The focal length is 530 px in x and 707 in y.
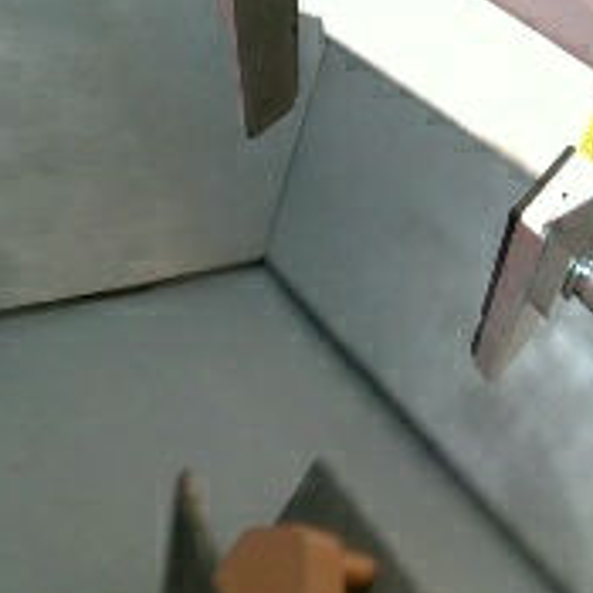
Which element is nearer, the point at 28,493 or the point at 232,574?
the point at 232,574

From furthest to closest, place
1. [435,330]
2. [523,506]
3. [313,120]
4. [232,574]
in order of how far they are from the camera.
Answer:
[313,120], [435,330], [523,506], [232,574]

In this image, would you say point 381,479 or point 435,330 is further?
point 435,330

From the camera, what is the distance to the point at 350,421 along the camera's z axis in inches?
16.22

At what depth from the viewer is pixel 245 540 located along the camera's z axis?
213mm

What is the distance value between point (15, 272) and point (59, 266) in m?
0.03

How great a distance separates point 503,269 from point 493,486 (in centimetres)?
30.9

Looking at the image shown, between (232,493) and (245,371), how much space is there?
0.319ft

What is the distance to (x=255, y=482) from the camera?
345mm

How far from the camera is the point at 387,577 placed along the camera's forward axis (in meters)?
0.28

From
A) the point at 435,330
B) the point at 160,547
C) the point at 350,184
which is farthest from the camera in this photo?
the point at 350,184

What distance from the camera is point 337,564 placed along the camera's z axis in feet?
0.75

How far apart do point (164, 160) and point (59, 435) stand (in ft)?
0.69

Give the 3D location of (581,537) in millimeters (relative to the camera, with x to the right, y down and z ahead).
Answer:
(195, 124, 345)

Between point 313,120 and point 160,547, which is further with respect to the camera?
point 313,120

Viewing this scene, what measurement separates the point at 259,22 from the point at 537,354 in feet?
1.10

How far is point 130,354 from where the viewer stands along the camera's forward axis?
398 mm

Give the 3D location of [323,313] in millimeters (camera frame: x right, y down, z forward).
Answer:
(25, 12, 483)

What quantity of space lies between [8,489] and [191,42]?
333 millimetres

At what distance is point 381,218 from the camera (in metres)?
0.50

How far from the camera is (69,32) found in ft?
1.42

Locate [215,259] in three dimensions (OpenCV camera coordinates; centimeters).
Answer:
(-7.3, -2.5, 49.3)

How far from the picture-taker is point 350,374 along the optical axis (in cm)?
45.4
